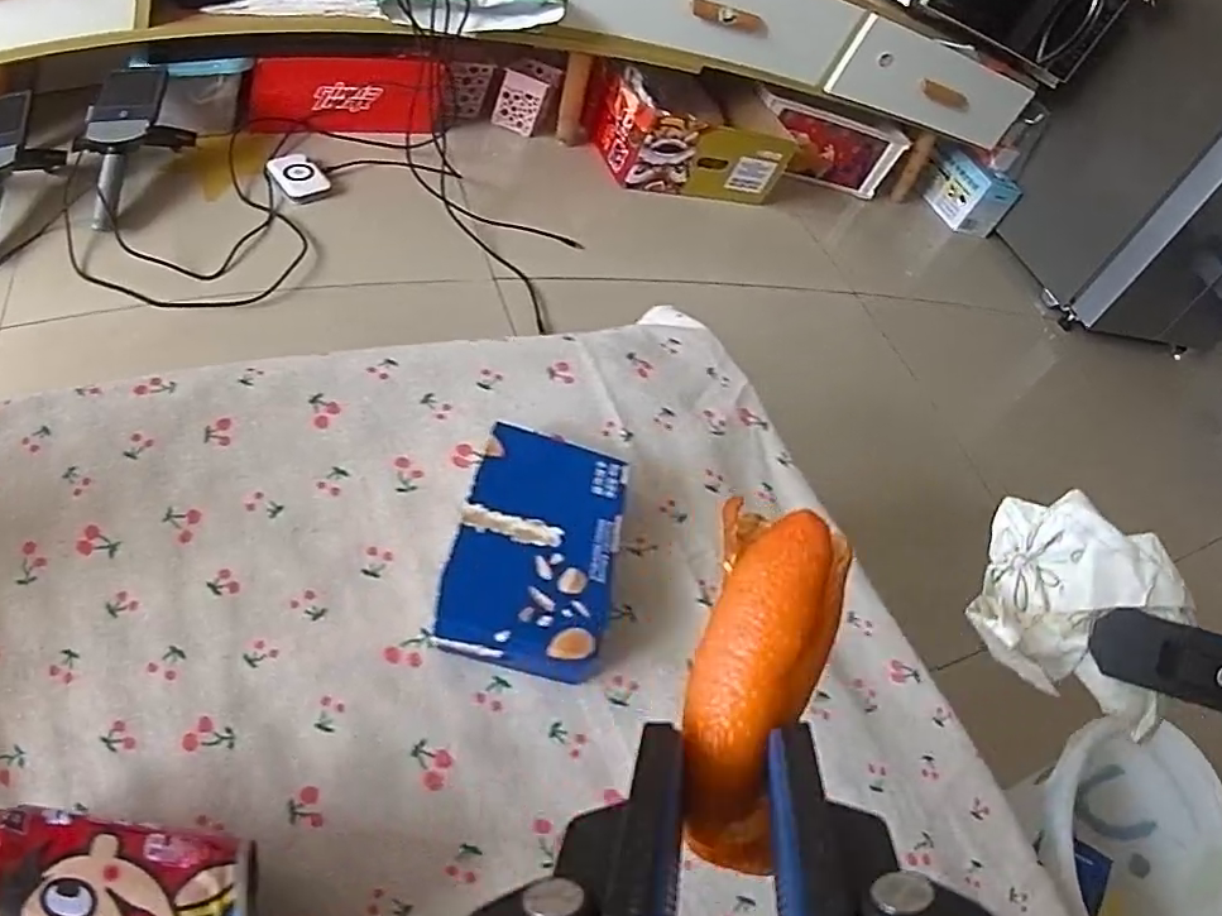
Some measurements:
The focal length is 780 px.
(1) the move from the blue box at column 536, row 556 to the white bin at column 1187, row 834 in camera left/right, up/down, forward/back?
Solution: 389 millimeters right, 195 millimeters down, 176 millimeters forward
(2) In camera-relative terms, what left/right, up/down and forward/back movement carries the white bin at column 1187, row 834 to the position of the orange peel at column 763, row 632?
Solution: 316 millimeters left, 183 millimeters up, 322 millimeters back
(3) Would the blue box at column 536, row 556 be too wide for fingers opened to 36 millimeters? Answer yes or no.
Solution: yes
